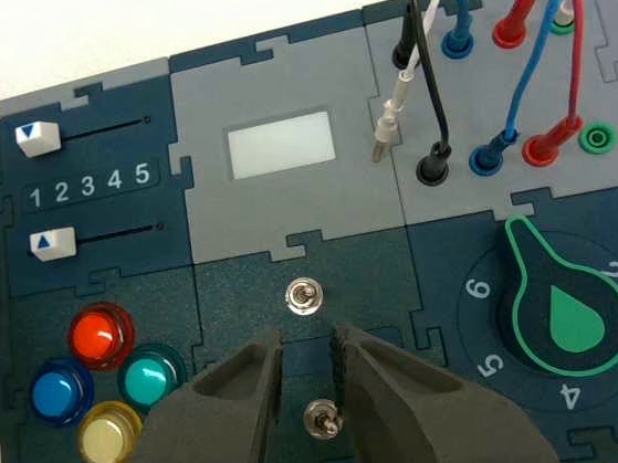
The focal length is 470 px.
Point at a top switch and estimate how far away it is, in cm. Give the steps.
Position in the image: (37, 134)
Edge pixels: (17, 143), (59, 133)
Apparent size = √((59 - 17)² + (143 - 133)²) = 43 px
Physical size ≈ 2.1 cm
Distance from the camera = focal length × physical size / apparent size = 470 × 2.1 / 43 = 23.0 cm
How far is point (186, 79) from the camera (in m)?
0.247
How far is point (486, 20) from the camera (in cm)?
22.2
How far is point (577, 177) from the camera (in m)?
0.205
